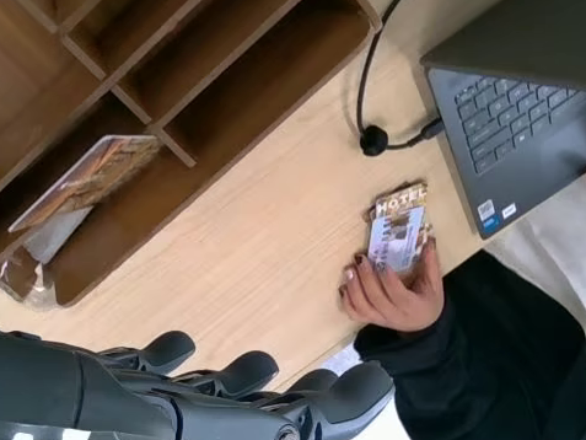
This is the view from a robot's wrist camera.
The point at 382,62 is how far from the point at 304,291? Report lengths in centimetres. Close to 23.9 centimetres.
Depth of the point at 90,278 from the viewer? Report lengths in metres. 0.245 metres, roughly.
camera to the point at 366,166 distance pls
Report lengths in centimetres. It's about 47.8 centimetres away.
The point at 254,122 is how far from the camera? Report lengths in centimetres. Maybe 24.2 centimetres.
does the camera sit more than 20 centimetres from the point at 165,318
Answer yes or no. Yes.
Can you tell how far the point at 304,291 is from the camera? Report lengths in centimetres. Depth: 54.6 centimetres.
